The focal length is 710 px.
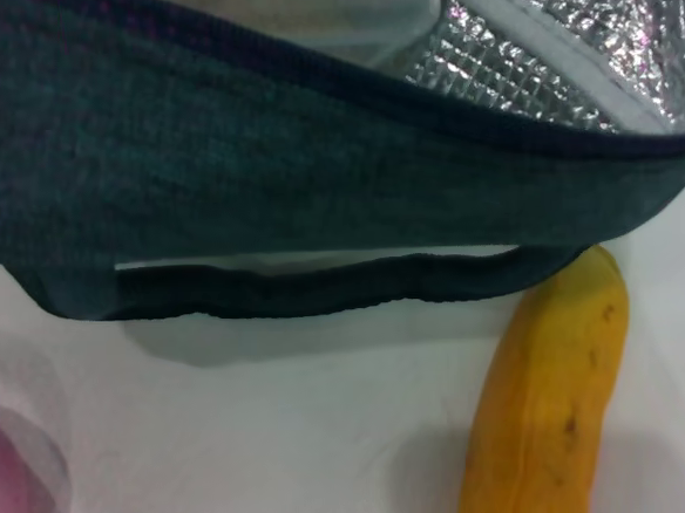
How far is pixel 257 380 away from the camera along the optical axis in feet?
0.723

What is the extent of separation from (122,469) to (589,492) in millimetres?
135

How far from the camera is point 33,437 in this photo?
201mm

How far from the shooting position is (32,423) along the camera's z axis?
202 mm

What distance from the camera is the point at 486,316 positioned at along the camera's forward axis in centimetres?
24.8

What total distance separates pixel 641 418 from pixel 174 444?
0.159m

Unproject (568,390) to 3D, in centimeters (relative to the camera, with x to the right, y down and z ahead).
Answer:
(6.9, 4.1, 21.5)

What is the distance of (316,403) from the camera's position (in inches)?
8.73

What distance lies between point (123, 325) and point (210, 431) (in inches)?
1.64

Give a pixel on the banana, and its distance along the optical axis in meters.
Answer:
(553,414), 0.211 meters

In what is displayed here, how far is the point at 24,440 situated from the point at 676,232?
9.66 inches

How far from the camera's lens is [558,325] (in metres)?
0.226

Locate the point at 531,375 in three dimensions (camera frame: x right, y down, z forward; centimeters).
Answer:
(5.8, 3.7, 21.7)

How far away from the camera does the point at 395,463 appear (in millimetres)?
221

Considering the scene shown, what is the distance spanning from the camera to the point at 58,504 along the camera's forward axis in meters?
0.197
